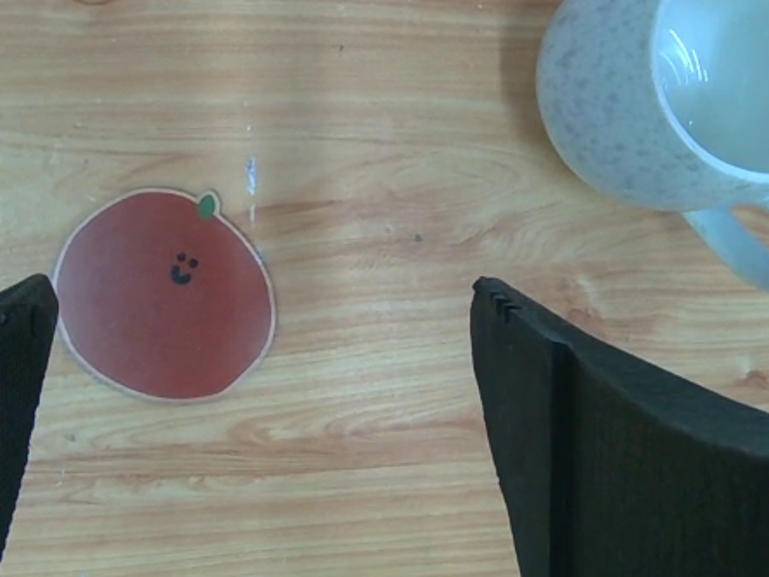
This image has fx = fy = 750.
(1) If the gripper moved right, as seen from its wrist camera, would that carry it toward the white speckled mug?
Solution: yes
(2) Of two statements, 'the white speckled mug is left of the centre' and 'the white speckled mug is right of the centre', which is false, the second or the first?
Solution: the first
